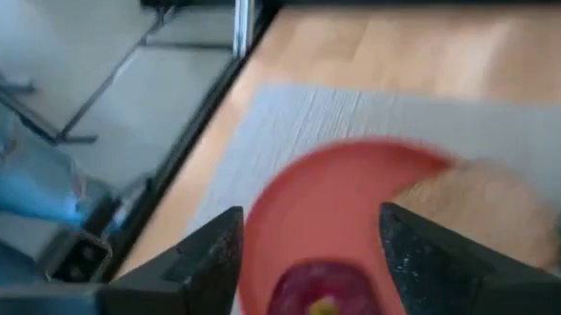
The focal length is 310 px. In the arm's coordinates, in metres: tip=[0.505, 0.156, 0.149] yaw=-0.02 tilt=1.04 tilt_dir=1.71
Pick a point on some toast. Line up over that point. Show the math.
Toast: pixel (482, 206)
Spot straight below the gripper: (329, 283)
Offset right in the picture ≈ 0.101 m
Offset up in the picture ≈ 0.054 m
Picture right, in the arm's axes = (cos(yaw), sin(yaw)) = (cos(-0.02), sin(-0.02)) = (1.000, -0.020)
Picture up, in the arm's axes = (-sin(yaw), cos(yaw)) = (0.020, 1.000)
Move = offset right × picture right + offset up × picture up = 0.101 × (1.000, -0.020) + 0.054 × (0.020, 1.000) = (0.102, 0.052) m
Target = tip + move = (0.505, 0.156) + (0.102, 0.052) = (0.607, 0.208) m
Distance to move = √(0.102² + 0.052²) = 0.114 m
Lined up before moving (within 0.02 m)? 0.114 ≥ 0.02, so no
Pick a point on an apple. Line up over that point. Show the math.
Apple: pixel (321, 304)
Spot straight below the gripper: (329, 283)
Offset right in the picture ≈ -0.006 m
Offset up in the picture ≈ -0.010 m
Picture right, in the arm's axes = (cos(yaw), sin(yaw)) = (cos(-0.02), sin(-0.02)) = (1.000, -0.020)
Picture up, in the arm's axes = (-sin(yaw), cos(yaw)) = (0.020, 1.000)
Move = offset right × picture right + offset up × picture up = -0.006 × (1.000, -0.020) + (-0.010) × (0.020, 1.000) = (-0.006, -0.010) m
Target = tip + move = (0.505, 0.156) + (-0.006, -0.010) = (0.499, 0.146) m
Distance to move = √((-0.006)² + (-0.010)²) = 0.012 m
Lined up before moving (within 0.02 m)? 0.012 < 0.02, so yes
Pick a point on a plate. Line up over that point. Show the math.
Plate: pixel (344, 206)
Spot straight below the gripper: (329, 283)
Offset right in the picture ≈ 0.012 m
Offset up in the picture ≈ 0.083 m
Picture right, in the arm's axes = (cos(yaw), sin(yaw)) = (cos(-0.02), sin(-0.02)) = (1.000, -0.020)
Picture up, in the arm's axes = (-sin(yaw), cos(yaw)) = (0.020, 1.000)
Move = offset right × picture right + offset up × picture up = 0.012 × (1.000, -0.020) + 0.083 × (0.020, 1.000) = (0.014, 0.083) m
Target = tip + move = (0.505, 0.156) + (0.014, 0.083) = (0.519, 0.239) m
Distance to move = √(0.014² + 0.083²) = 0.084 m
Lined up before moving (within 0.02 m)? 0.084 ≥ 0.02, so no
